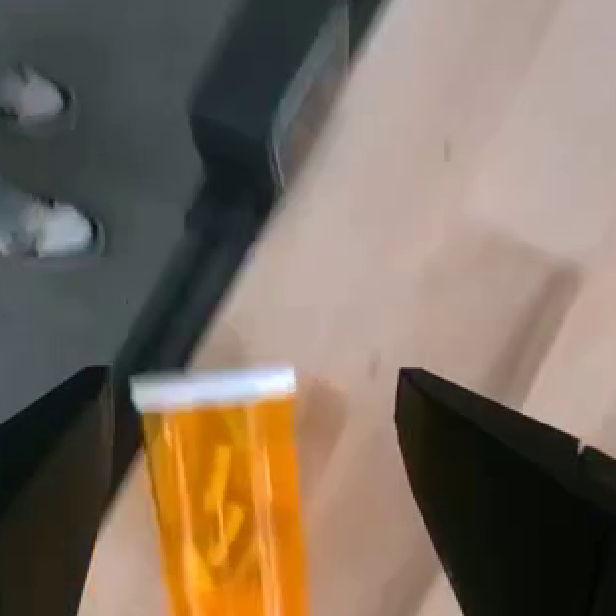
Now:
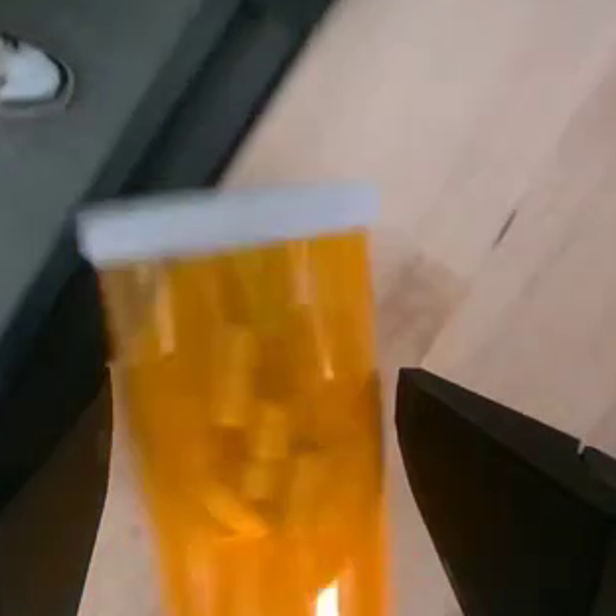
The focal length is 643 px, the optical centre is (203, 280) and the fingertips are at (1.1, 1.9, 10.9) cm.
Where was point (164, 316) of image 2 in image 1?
[177, 446]
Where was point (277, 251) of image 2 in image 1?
[239, 411]
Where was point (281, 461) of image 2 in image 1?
[234, 542]
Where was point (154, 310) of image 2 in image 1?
[172, 442]
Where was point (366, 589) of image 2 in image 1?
[289, 599]
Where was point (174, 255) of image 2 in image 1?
[183, 409]
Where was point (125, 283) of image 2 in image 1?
[155, 423]
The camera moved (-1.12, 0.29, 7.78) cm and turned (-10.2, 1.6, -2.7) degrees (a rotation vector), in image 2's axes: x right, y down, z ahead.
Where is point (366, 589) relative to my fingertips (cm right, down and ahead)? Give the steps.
Same point in image 1: (289, 599)
Lens distortion: small
Without the rotation = (289, 599) rotated by (10.2, -1.6, 2.7) degrees = (254, 469)
Parallax in y = 469 - 589 = -120 px
Pixels from centre = 469 - 280 = 189 px
Depth = (focal length * move down - pixels from centre * move ahead) / parallax = (643 * 0.29 - 189 * 7.78) / (-120) = (186.47 - 1470.42) / (-120) = -1283.95 / (-120) = 10.7 cm
Right of the camera = (x - centre x) * depth / focal length = (366 - 203) * 10.7 / 643 = 2.7 cm
Down from the camera = (y - centre y) * depth / focal length = (589 - 280) * 10.7 / 643 = 5.1 cm
Offset = (right, down, depth) - fingertips = (2.7, 5.1, 10.7) - (1.1, 1.9, 10.9) = (1.6, 3.2, -0.2) cm
If I closed now, would that point be between the fingertips? no
